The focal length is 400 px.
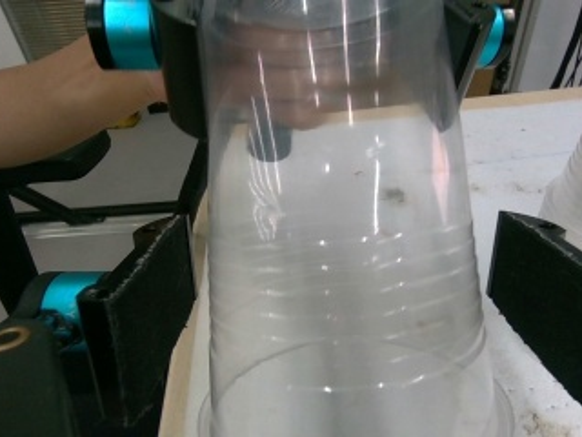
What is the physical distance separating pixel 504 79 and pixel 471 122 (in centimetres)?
165.4

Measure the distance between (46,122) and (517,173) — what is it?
16.37 inches

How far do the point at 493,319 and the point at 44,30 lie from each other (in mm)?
2235

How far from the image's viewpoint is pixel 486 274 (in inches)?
10.71

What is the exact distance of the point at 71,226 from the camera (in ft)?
5.017

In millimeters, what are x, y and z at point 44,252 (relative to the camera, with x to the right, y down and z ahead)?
(-877, 120, 1420)

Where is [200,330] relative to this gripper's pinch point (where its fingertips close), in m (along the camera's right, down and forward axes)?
(-0.069, 0.065, 0.142)

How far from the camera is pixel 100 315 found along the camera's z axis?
0.064 meters

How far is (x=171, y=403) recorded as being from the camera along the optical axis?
217mm

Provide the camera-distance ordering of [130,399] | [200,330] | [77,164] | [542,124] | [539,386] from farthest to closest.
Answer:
[542,124], [77,164], [200,330], [539,386], [130,399]

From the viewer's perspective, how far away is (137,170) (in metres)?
1.858

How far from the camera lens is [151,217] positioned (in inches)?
60.69

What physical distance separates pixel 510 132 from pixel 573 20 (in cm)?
170.1

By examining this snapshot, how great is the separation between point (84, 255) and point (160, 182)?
0.489 m

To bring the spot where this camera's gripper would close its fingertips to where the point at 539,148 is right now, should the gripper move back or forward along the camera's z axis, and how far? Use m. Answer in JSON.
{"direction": "forward", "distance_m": 0.297}

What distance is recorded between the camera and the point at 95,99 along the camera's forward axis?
30.3 centimetres

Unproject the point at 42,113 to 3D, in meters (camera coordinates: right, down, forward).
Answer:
(-0.194, -0.082, 0.312)

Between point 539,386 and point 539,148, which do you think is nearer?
point 539,386

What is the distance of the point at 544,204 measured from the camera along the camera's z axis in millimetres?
194

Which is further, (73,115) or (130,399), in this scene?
(73,115)

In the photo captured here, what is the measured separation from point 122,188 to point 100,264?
0.503 meters

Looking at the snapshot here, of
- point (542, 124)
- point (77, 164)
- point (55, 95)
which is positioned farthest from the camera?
point (542, 124)

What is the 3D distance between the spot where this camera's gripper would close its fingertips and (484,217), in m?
0.258

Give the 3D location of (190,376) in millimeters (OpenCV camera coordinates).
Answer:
(-58, 90, 228)

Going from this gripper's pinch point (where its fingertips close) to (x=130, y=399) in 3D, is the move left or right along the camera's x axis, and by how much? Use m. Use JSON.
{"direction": "left", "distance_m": 0.039}

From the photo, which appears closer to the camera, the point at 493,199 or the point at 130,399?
the point at 130,399

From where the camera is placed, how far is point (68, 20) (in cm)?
181.2
